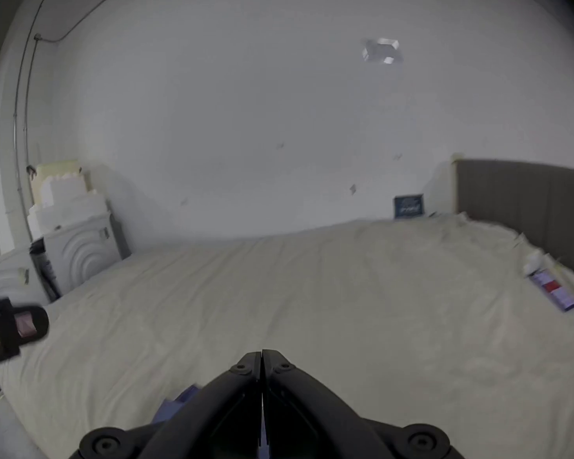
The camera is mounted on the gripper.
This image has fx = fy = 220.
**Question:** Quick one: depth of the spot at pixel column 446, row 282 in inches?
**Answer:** about 17.6 inches

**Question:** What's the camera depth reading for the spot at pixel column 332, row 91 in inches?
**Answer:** about 40.3 inches

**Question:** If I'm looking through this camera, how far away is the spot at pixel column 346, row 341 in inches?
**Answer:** about 13.7 inches

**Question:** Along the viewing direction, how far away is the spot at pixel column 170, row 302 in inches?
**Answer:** about 21.8 inches

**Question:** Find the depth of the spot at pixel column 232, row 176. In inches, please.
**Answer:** about 47.0 inches

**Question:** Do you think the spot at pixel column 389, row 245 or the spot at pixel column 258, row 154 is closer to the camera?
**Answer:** the spot at pixel column 389, row 245

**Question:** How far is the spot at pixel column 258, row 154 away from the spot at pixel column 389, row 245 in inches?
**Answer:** about 31.5 inches

